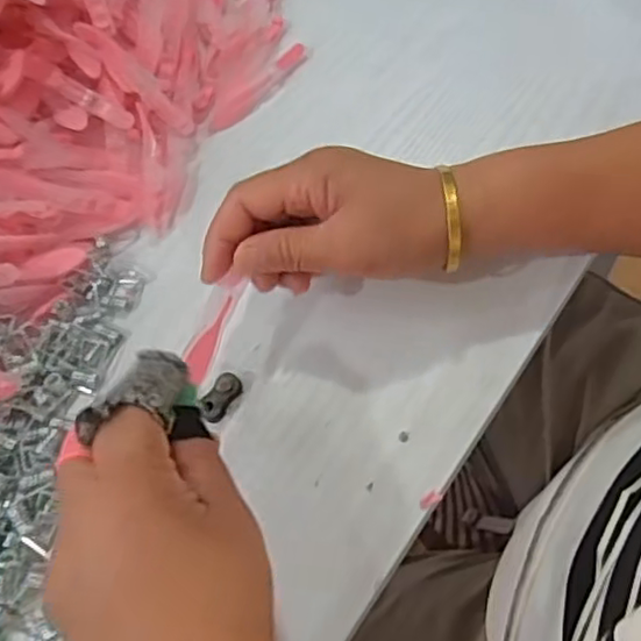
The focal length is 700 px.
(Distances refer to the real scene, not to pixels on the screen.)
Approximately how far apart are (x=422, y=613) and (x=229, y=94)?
0.350 metres

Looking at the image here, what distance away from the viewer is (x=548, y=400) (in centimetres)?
48.5

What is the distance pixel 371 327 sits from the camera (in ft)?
1.224

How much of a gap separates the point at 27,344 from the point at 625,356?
0.364 metres

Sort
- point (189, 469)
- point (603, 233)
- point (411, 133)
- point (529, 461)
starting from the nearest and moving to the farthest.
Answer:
point (189, 469) < point (603, 233) < point (411, 133) < point (529, 461)

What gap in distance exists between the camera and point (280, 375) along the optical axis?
37.6 centimetres

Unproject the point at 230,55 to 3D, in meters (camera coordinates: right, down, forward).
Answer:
(-0.054, -0.167, 0.434)

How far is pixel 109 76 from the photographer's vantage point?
423 millimetres

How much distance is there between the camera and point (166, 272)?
1.341ft

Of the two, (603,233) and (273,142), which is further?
(273,142)

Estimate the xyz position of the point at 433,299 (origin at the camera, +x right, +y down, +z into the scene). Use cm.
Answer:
(6.1, -1.3, 37.1)

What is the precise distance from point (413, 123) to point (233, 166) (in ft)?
0.361

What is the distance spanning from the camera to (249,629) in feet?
0.855

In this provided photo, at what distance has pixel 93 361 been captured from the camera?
0.390 m

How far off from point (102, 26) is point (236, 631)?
0.326 meters

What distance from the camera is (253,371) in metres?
0.379

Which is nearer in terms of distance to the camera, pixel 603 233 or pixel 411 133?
pixel 603 233

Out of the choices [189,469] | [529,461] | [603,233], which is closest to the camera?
[189,469]

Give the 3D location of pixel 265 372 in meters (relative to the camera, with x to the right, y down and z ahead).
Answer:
(-0.024, 0.023, 0.378)

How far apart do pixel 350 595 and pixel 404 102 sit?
0.269m

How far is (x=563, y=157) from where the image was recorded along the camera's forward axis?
1.067 ft

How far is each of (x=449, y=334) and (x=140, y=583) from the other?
18.1 cm

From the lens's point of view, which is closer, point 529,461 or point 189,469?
point 189,469
